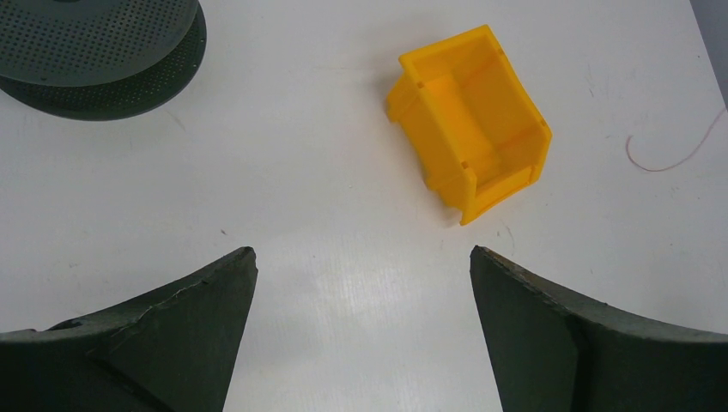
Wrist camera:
Looking down the gripper's axis, how far ahead of the tips is the yellow bin at (468, 129)? Use centimeters. Leave out the unit. -> 28.7
I need to center on the dark perforated disc at (94, 43). Shift left or right? -> left
Is the gripper currently to the right of the yellow bin at (468, 129), so that it must move left? -> no
